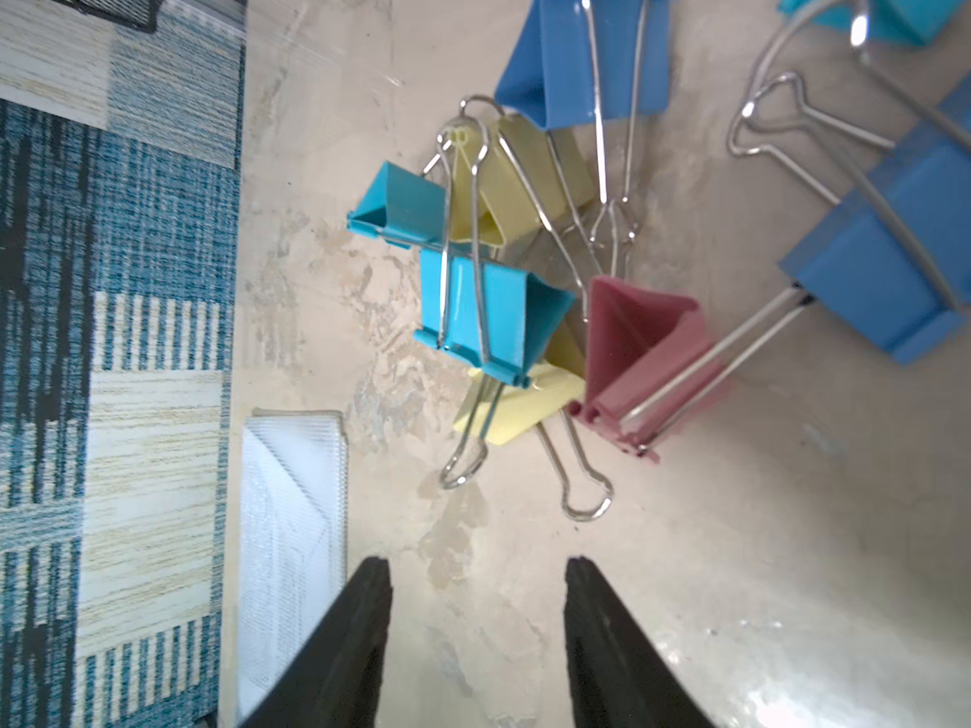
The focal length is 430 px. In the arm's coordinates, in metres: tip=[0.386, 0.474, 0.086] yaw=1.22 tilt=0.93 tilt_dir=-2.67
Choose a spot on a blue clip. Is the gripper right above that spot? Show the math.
Blue clip: at (544, 87)
Where the gripper would land: (622, 522)
Error right in the image ~ 0.009 m (as if seen from straight overhead; perspective puts the point's pixel left of the landing spot)
Error up in the image ~ 0.114 m
Image right, in the arm's axes = (cos(yaw), sin(yaw)) = (cos(1.22), sin(1.22)) = (0.344, 0.939)
Image up, in the arm's axes = (-sin(yaw), cos(yaw)) = (-0.939, 0.344)
Move = error right * image right + error up * image up = 0.009 * (0.344, 0.939) + 0.114 * (-0.939, 0.344) = (-0.104, 0.048) m
New position = tip + move = (0.386, 0.474) + (-0.104, 0.048) = (0.282, 0.522) m
Length of the move = sqrt((-0.104)**2 + 0.048**2) = 0.115 m
Lined up (within 0.02 m)? 0.115 >= 0.02, so no
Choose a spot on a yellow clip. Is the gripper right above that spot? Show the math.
Yellow clip: at (506, 209)
Where the gripper would land: (622, 522)
Error right in the image ~ -0.010 m
Error up in the image ~ 0.091 m
Image right, in the arm's axes = (cos(yaw), sin(yaw)) = (cos(1.22), sin(1.22)) = (0.344, 0.939)
Image up, in the arm's axes = (-sin(yaw), cos(yaw)) = (-0.939, 0.344)
Move = error right * image right + error up * image up = -0.010 * (0.344, 0.939) + 0.091 * (-0.939, 0.344) = (-0.089, 0.022) m
New position = tip + move = (0.386, 0.474) + (-0.089, 0.022) = (0.297, 0.496) m
Length of the move = sqrt((-0.089)**2 + 0.022**2) = 0.092 m
Lined up (within 0.02 m)? 0.092 >= 0.02, so no
